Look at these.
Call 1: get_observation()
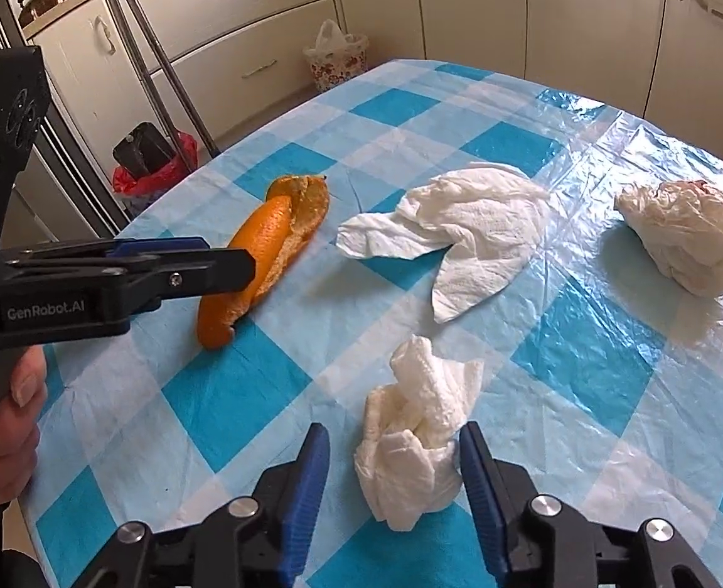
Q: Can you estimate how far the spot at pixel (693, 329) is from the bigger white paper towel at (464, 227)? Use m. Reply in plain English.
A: approx 0.123 m
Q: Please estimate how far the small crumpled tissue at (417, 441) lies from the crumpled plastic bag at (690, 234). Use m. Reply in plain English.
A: Around 0.156 m, point to point.
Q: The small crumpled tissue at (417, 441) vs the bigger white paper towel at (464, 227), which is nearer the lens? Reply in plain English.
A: The small crumpled tissue, by the look of it.
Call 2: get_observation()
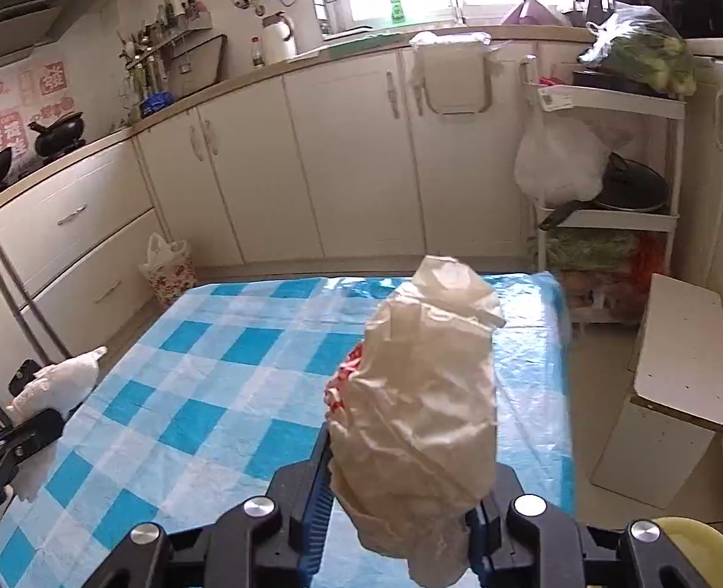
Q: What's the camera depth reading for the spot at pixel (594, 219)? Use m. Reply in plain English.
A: About 0.736 m.
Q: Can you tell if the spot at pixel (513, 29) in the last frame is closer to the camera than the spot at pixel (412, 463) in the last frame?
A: No
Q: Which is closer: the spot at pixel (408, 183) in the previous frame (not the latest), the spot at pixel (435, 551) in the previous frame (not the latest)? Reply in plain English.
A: The spot at pixel (435, 551) in the previous frame (not the latest).
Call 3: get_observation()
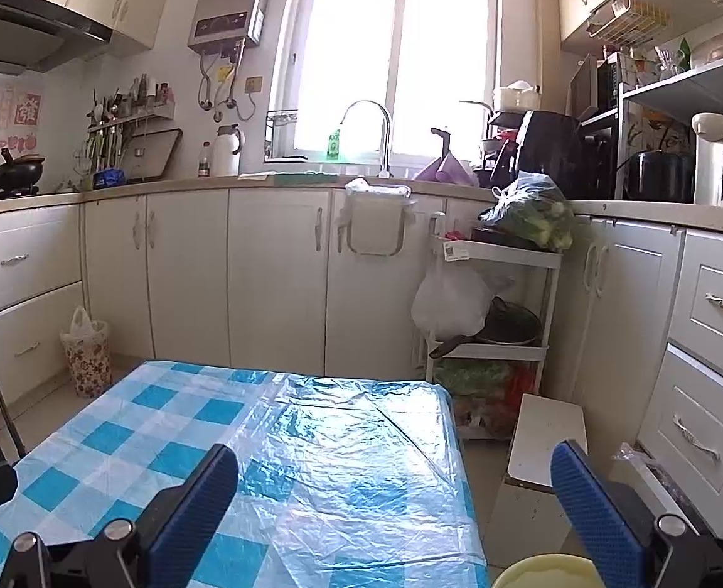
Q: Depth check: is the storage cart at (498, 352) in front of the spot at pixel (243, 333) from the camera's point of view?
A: Yes
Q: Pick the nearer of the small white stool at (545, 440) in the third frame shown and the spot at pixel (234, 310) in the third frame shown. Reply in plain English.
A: That would be the small white stool at (545, 440) in the third frame shown.
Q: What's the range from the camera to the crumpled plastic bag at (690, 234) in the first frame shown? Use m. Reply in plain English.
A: The depth is 0.130 m.
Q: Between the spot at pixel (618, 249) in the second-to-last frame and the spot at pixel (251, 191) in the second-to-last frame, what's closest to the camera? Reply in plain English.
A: Should be the spot at pixel (618, 249) in the second-to-last frame.
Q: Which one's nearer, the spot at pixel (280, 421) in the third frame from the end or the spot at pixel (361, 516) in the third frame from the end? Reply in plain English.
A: It's the spot at pixel (361, 516) in the third frame from the end.
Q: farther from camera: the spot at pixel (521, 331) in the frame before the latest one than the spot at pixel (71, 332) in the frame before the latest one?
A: No
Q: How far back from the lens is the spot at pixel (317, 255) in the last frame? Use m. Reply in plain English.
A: Approximately 1.281 m.
